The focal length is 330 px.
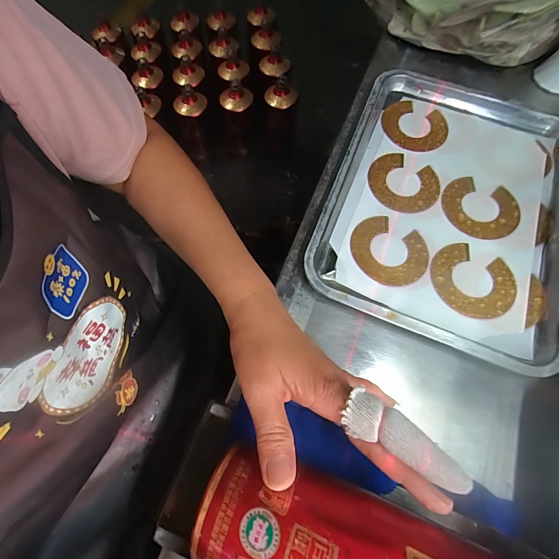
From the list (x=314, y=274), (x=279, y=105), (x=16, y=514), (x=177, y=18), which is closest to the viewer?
(x=16, y=514)

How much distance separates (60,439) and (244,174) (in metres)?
0.752

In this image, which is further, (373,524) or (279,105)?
(279,105)

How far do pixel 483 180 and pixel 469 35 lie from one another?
0.208 meters

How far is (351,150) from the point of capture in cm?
39.5

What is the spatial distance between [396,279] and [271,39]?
0.761 meters

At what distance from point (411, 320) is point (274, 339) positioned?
0.544 ft

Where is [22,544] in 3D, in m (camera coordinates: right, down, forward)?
(-0.188, 0.192, 0.229)

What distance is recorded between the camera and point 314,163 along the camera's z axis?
2.681 feet

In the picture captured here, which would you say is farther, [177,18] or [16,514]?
[177,18]

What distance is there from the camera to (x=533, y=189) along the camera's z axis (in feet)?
1.358

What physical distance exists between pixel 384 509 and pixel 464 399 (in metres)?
0.173

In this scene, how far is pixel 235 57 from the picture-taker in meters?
0.744

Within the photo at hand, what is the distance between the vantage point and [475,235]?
390mm

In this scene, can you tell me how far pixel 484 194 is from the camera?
0.408 m

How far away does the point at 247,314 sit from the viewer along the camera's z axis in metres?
0.235

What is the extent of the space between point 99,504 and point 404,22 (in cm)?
70.7

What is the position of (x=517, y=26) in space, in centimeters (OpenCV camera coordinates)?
(29.8, -32.1, 42.9)

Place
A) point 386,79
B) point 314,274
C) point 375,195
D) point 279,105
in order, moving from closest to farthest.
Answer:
point 314,274 < point 375,195 < point 386,79 < point 279,105

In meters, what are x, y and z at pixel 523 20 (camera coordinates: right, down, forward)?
(0.302, -0.324, 0.424)

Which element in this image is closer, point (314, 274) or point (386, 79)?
point (314, 274)

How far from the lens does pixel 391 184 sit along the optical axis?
40.4 centimetres

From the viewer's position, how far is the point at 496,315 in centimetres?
35.2
